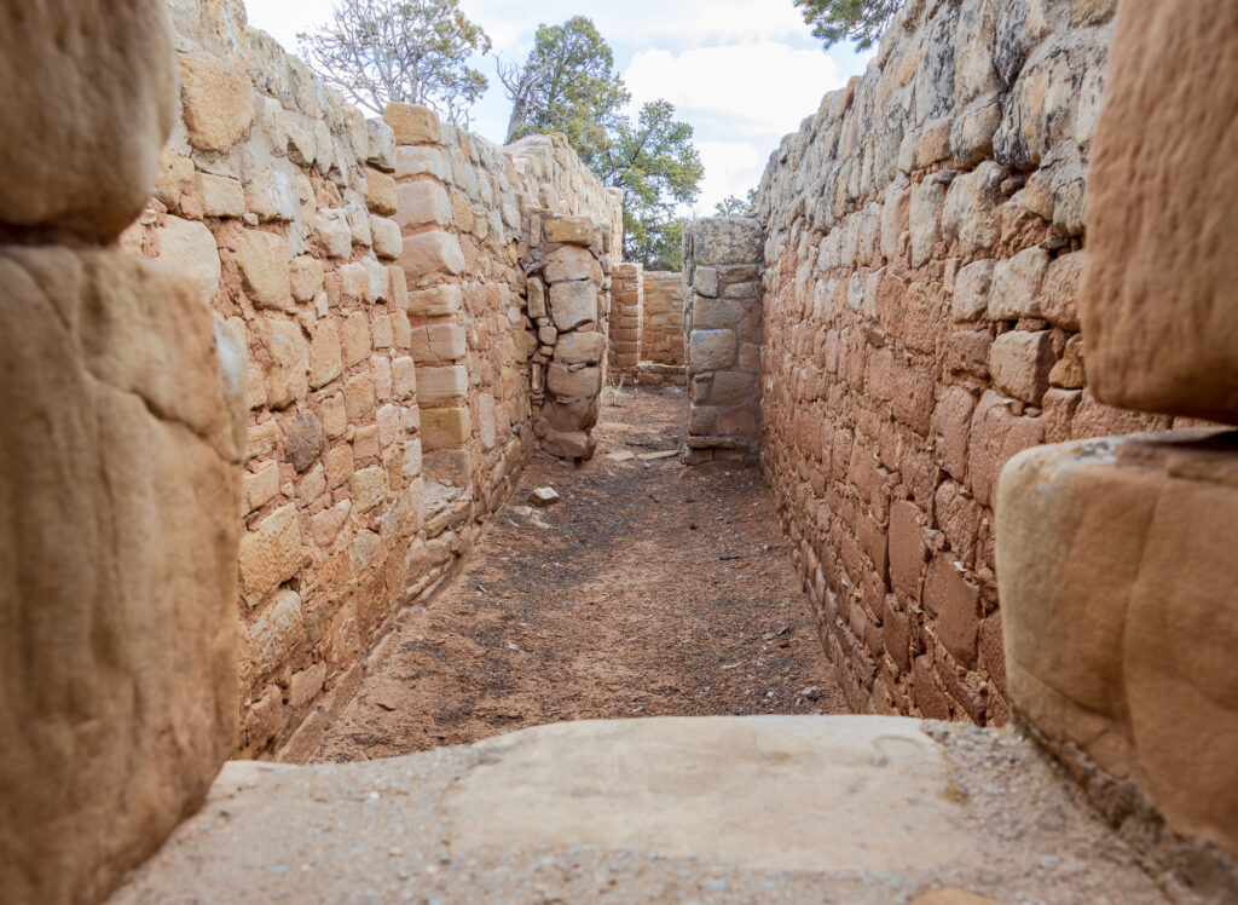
Operator: What's your best estimate of how long the reddish stone block at (953, 609) is?
Robot: 0.26m
Operator: camera to the reddish stone block at (953, 609) distance pls
Robot: 2.23m
